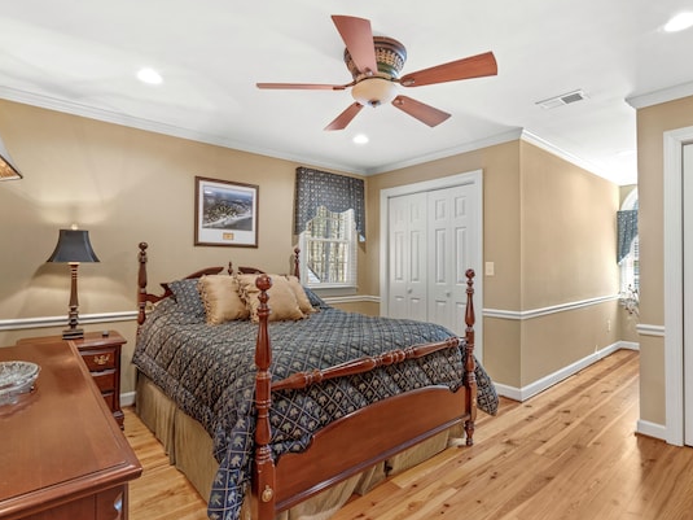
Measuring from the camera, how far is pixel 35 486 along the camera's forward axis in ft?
2.26

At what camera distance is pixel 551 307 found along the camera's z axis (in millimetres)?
3950

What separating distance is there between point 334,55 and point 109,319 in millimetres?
2696

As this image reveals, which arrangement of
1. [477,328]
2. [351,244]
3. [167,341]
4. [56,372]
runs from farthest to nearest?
[351,244], [477,328], [167,341], [56,372]

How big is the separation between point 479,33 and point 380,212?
2.93 m

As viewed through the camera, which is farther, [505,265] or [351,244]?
[351,244]

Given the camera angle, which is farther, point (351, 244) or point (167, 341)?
point (351, 244)

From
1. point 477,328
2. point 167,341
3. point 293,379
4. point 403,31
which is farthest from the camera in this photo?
point 477,328

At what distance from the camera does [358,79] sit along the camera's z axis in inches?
81.9

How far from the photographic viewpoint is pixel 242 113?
3197 mm

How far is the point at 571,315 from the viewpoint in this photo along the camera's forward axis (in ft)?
14.2

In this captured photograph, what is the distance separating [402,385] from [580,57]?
2.22m

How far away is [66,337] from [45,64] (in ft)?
5.91

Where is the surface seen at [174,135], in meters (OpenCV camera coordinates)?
(-1.57, -1.13, 3.56)

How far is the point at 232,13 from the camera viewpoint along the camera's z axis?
1.94 meters

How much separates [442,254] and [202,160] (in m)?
2.63

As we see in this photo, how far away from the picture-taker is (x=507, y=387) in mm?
3618

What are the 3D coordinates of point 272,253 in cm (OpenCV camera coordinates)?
(-80, -7, 422)

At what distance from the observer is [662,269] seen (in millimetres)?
2764

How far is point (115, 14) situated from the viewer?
1.97 m

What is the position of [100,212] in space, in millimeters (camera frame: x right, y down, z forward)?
(-1997, -391, 3188)

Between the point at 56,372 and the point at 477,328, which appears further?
the point at 477,328

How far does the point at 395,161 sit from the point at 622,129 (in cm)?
223
